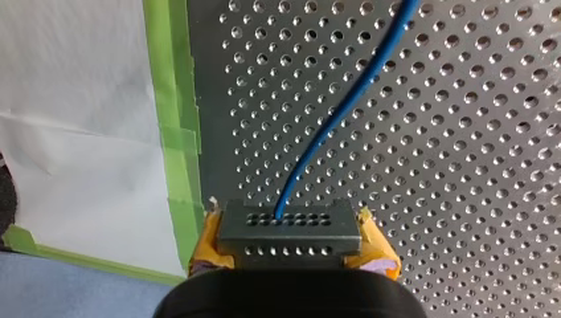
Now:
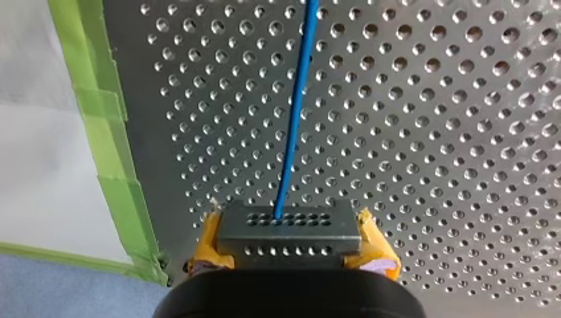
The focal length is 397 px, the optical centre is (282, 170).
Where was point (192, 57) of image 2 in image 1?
[261, 106]
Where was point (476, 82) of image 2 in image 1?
[499, 134]
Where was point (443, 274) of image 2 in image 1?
[469, 298]
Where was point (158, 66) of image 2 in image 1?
[232, 112]
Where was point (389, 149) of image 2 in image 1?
[423, 185]
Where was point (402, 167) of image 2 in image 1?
[434, 201]
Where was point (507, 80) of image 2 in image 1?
[524, 133]
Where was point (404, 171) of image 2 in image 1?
[435, 205]
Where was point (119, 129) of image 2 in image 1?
[193, 160]
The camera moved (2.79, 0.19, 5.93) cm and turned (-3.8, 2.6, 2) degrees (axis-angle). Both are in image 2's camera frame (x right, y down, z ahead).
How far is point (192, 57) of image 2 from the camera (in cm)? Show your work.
Match in image 1: (261, 106)
Lens distortion: small
Corrected for the turn = (261, 106) rotated by (3.8, -2.6, -2) degrees = (240, 79)
Shift in x = 240 - 192 = 48 px
Pixels from centre = 240 - 282 = -42 px
Depth = (focal length * move right - pixels from centre * move ahead) / shift = (397 * 2.79 - (-42) * 5.93) / 48 = (1107.63 - (-249.06)) / 48 = 1356.69 / 48 = 28.3 cm
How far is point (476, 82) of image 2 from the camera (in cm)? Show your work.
Match in image 1: (499, 134)
Lens distortion: small
Corrected for the turn = (499, 134) rotated by (3.8, -2.6, -2) degrees = (476, 101)
Shift in y = 101 - 82 = 19 px
Pixels from centre = 101 - 170 = -69 px
Depth = (focal length * move down - pixels from centre * move ahead) / shift = (397 * 0.19 - (-69) * 5.93) / 19 = (75.43 - (-409.17)) / 19 = 484.6 / 19 = 25.5 cm
